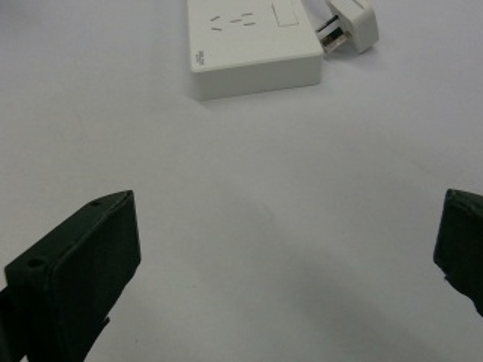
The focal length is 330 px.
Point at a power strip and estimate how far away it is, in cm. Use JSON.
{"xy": [254, 50], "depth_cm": 21.2}
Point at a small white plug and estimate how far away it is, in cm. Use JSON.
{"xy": [350, 23], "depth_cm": 21.9}
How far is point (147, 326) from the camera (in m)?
0.147
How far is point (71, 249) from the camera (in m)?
0.065
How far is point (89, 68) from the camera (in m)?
0.252
